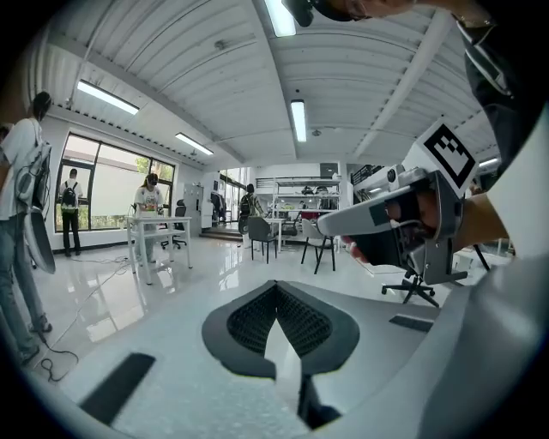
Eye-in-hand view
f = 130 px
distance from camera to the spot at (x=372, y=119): 1.92 meters
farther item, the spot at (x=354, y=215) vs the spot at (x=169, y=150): The spot at (x=169, y=150)
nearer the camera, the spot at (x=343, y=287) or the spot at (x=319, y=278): The spot at (x=343, y=287)
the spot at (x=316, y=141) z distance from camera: 3.19 meters
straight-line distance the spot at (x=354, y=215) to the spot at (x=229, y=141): 4.04 meters
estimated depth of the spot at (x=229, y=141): 3.26 meters
